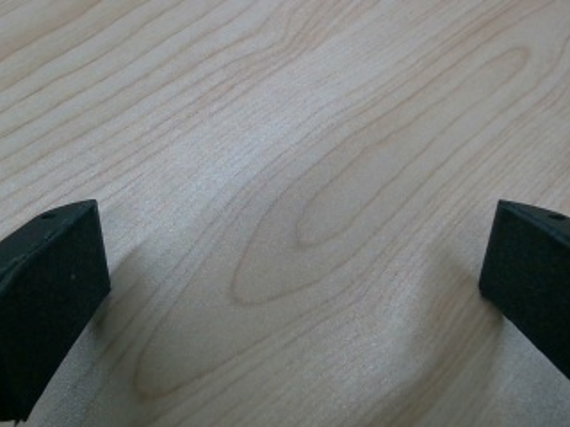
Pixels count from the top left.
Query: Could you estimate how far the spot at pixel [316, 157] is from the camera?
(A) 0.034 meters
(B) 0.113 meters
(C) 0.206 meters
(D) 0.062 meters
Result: (B)
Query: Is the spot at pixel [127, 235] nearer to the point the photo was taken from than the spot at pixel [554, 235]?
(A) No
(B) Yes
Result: (A)
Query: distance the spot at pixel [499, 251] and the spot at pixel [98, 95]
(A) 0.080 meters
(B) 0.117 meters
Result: (B)
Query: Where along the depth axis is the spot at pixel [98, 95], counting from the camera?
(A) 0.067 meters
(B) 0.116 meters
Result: (B)
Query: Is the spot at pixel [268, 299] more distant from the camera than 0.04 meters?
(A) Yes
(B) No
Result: (A)
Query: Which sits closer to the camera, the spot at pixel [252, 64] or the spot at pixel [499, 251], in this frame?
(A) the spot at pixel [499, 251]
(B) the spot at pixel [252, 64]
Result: (A)
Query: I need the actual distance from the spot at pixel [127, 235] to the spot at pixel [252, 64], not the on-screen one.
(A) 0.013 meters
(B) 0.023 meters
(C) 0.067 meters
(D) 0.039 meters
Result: (C)
